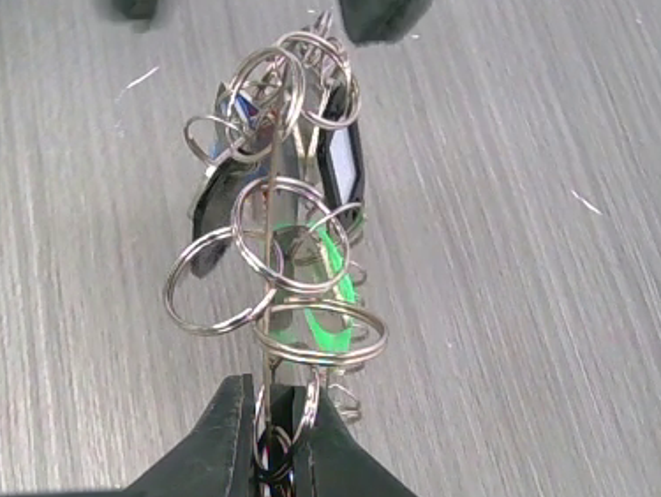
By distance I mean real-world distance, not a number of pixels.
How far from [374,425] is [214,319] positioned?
0.341 ft

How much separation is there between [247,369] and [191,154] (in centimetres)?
13.3

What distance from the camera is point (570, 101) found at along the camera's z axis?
498mm

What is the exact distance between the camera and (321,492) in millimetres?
81

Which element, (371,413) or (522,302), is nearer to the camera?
(371,413)

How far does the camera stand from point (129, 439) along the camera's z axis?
0.334 m

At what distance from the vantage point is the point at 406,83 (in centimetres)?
46.9

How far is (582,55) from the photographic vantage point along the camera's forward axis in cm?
51.8

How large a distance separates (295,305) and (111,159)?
30.6cm

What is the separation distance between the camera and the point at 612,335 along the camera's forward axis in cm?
42.9

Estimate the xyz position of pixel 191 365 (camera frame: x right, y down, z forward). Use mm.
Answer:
(-74, 62, 358)

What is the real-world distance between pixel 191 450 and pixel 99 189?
0.316 metres

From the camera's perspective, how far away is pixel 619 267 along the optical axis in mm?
451

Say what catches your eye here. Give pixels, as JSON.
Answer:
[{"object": "keyring", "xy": [288, 228]}]

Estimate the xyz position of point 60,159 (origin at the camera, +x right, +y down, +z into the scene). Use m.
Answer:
(-0.152, -0.050, 0.387)

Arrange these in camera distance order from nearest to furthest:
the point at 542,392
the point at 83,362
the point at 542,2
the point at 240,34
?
the point at 83,362, the point at 542,392, the point at 240,34, the point at 542,2

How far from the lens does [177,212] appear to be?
0.391m

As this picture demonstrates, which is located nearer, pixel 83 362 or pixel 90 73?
pixel 83 362
